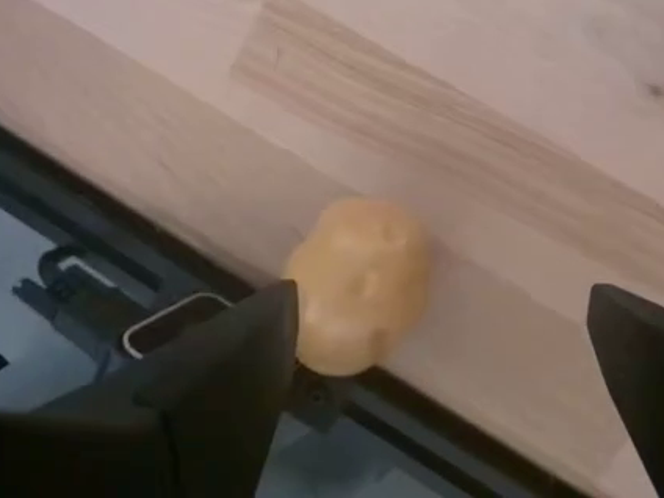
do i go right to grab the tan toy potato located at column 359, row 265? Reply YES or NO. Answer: NO.
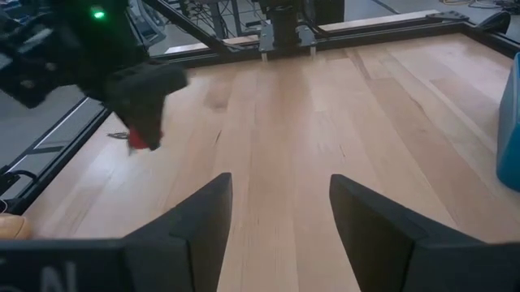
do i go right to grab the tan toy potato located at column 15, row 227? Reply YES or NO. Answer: NO.
